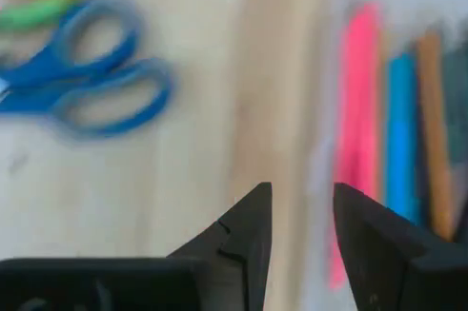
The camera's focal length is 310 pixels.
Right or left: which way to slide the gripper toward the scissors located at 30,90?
Left.
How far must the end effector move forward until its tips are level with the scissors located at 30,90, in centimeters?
7.7 cm.
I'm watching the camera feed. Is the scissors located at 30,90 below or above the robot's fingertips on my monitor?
Above.
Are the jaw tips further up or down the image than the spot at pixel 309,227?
Up.
